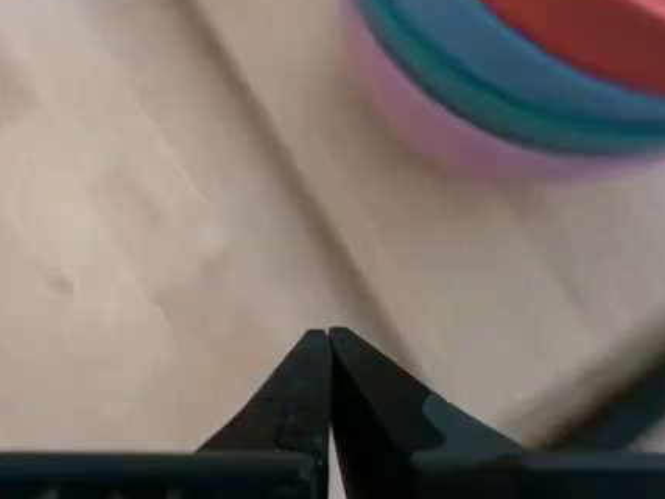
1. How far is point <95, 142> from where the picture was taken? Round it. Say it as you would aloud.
Twenty-five centimetres
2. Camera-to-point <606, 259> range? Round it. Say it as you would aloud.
Twenty-three centimetres
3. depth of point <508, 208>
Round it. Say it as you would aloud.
Twenty-three centimetres
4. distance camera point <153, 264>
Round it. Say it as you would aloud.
Twenty-four centimetres
